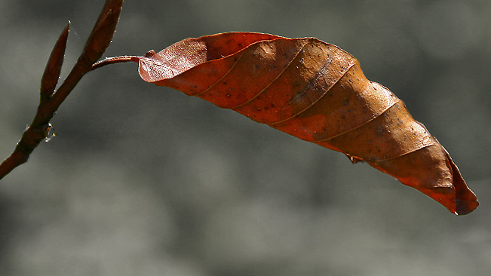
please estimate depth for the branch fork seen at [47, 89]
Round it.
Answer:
13 centimeters
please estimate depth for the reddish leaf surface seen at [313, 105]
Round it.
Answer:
13 centimeters
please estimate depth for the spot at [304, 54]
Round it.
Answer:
13 centimeters
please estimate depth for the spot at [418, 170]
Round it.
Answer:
13 centimeters
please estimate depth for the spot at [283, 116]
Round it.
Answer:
13 centimeters
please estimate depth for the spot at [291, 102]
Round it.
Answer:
13 centimeters
